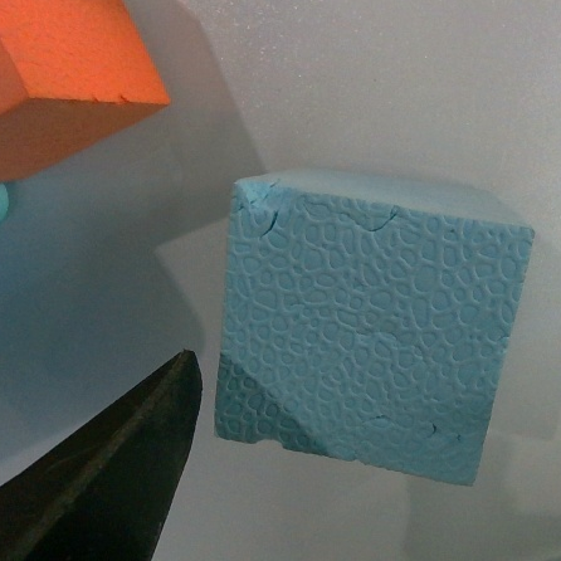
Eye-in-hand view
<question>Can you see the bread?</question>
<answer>Nope.</answer>
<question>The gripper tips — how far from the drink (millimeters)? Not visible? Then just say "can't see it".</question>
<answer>can't see it</answer>
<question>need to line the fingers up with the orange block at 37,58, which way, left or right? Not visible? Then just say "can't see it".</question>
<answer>Relative to the gripper, the orange block at 37,58 is on the left.</answer>
